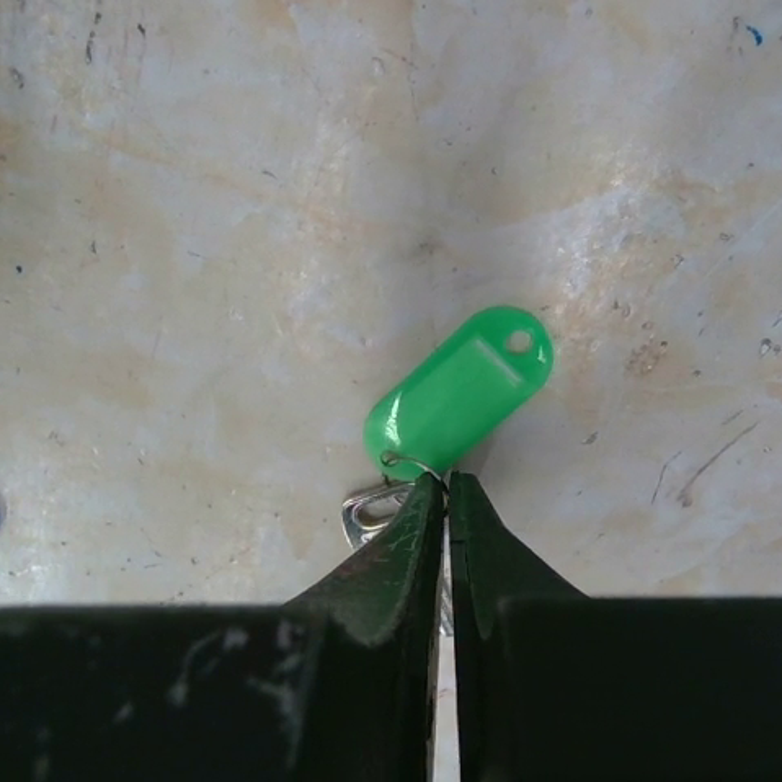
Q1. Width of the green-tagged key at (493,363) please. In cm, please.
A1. 2.2 cm

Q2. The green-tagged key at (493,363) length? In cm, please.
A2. 5.0 cm

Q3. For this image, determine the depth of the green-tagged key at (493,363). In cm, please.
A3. 13.7 cm

